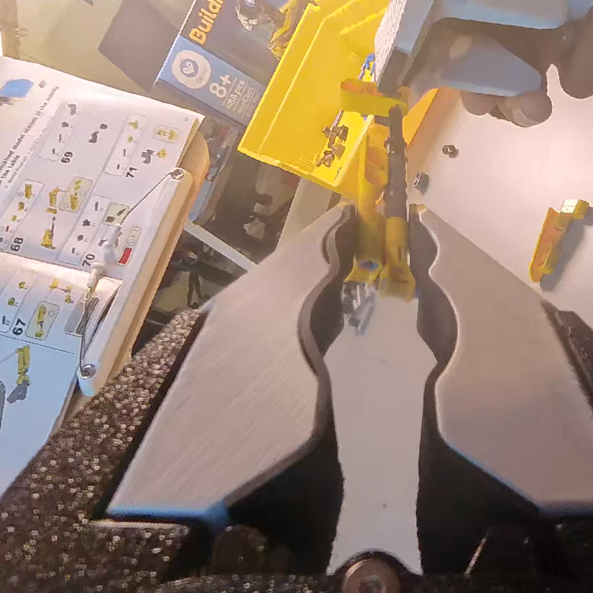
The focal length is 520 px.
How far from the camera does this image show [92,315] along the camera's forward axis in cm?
45.4

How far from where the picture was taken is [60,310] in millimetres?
454

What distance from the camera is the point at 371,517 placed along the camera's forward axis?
31.5 centimetres

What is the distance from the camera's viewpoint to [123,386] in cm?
8.8

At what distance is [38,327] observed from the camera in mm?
451

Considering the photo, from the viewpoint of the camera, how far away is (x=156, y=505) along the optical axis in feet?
0.229

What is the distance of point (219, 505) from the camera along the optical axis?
0.068m
